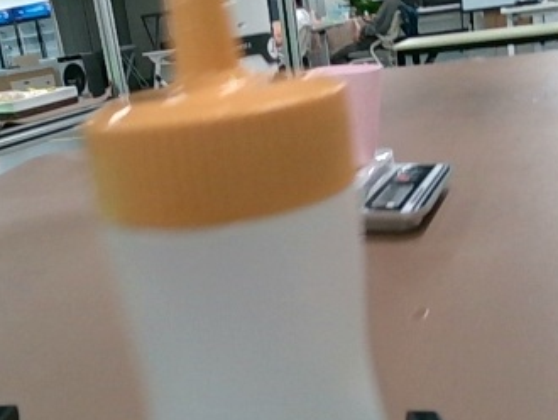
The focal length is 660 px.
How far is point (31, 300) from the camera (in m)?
0.475
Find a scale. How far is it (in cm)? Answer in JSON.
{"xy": [401, 193], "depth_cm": 52.8}
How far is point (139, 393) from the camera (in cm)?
32.8
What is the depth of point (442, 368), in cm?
31.2
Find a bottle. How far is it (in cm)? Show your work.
Pixel: (242, 336)
Edge pixels: (110, 256), (359, 219)
Apparent size = sqrt((359 - 110)**2 + (256 - 219)**2) = 252 px
Physical size ~ 4.7 cm
Distance = focal length * physical size / apparent size = 660 * 4.7 / 252 = 12.3 cm
